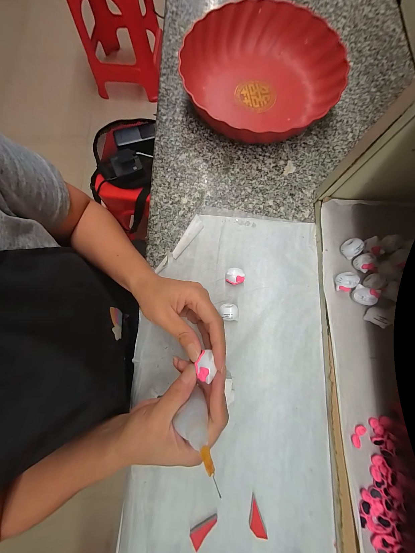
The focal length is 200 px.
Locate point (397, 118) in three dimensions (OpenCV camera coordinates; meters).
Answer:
(0.157, -0.131, 0.163)

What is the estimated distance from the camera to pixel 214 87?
1.121 feet

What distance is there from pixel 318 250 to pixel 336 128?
0.22m

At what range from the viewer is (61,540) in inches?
39.24

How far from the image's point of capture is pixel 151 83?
1.24 m

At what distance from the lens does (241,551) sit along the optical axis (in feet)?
0.71

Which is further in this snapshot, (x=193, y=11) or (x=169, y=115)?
(x=193, y=11)

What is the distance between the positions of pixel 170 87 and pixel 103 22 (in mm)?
1768

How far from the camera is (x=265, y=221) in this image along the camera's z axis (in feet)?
0.94

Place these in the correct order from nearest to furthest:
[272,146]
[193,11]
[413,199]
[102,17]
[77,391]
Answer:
[77,391]
[413,199]
[272,146]
[193,11]
[102,17]

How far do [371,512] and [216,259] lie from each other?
0.32 m

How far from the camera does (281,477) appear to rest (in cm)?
22.9

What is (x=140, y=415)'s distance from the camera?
16.9 cm

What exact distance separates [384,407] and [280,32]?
578mm

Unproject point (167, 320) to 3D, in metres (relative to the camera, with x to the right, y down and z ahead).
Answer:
(-0.038, 0.041, 0.184)

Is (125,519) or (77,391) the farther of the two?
(125,519)

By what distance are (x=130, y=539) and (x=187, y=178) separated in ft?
1.51

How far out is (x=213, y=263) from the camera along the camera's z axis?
10.92 inches

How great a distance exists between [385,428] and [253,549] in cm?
19.8

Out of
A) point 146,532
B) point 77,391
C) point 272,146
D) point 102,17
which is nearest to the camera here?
point 77,391

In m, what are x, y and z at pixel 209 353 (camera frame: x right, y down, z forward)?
(0.002, 0.067, 0.172)

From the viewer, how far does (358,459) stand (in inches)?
8.64

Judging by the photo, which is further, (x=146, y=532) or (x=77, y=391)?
(x=146, y=532)
